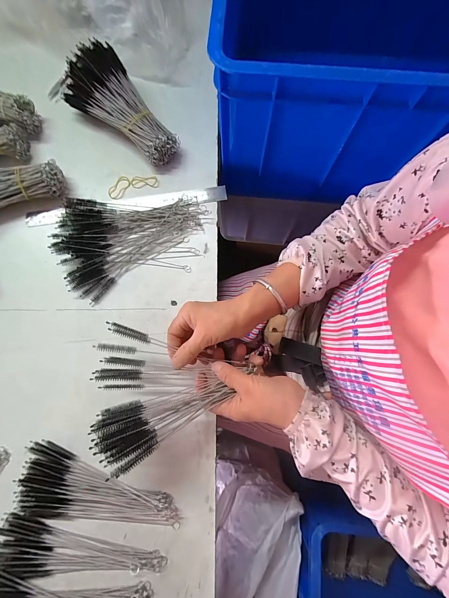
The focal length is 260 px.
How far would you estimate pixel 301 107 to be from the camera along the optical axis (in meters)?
0.339

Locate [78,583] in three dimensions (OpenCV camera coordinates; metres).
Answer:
(-0.184, 0.360, 0.335)

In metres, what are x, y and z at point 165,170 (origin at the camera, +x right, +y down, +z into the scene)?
(-0.099, -0.216, 0.447)

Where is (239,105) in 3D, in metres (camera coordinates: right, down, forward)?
(0.019, -0.249, 0.341)

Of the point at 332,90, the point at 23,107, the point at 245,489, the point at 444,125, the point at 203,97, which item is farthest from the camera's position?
the point at 245,489

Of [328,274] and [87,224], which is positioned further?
[87,224]

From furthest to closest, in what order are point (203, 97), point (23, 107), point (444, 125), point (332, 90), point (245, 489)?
point (245, 489) → point (203, 97) → point (23, 107) → point (444, 125) → point (332, 90)

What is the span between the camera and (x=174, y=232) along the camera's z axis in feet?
1.373

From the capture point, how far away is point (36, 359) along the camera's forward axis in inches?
15.42

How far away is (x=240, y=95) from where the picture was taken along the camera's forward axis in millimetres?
326

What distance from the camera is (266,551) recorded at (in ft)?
1.669

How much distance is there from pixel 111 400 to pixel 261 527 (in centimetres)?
44.7

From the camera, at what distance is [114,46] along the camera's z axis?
1.534ft

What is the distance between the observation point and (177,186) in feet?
1.464

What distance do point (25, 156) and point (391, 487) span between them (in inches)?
26.73

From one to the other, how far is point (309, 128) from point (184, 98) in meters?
0.279

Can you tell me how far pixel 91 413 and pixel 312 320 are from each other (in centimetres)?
34.4

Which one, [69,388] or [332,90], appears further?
[69,388]

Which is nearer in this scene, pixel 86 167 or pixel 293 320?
pixel 293 320

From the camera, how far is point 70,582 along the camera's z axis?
0.335 m

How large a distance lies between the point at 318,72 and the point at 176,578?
0.633 m

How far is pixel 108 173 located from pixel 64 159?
0.275 ft

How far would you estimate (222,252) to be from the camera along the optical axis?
77.5 cm
